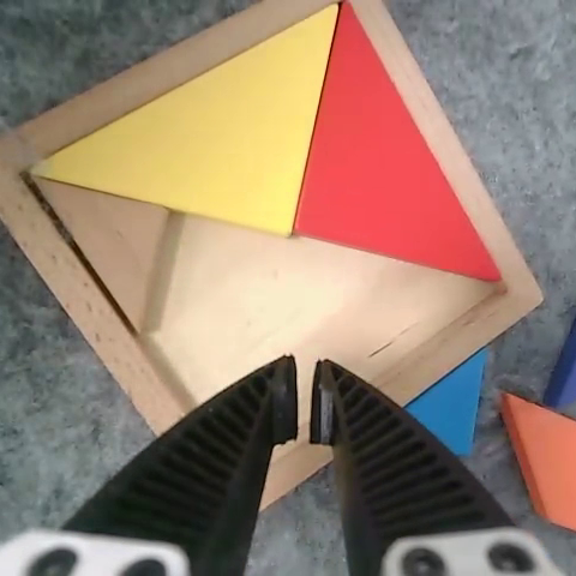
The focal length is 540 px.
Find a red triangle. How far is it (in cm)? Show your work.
Location: (384, 180)
Edge pixels: (298, 209), (424, 139)
Apparent size = √((424 - 298)² + (209 - 139)²) = 144 px
Physical size ≈ 4.5 cm
Distance from the camera = focal length × physical size / apparent size = 540 × 4.5 / 144 = 16.9 cm
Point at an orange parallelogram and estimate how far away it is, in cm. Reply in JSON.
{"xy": [558, 461], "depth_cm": 18.1}
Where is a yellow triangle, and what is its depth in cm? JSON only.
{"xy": [210, 144], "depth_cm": 15.0}
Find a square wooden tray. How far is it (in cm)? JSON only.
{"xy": [37, 240], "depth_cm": 14.0}
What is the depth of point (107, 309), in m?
0.145
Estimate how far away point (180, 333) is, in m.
0.154
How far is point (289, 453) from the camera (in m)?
0.158
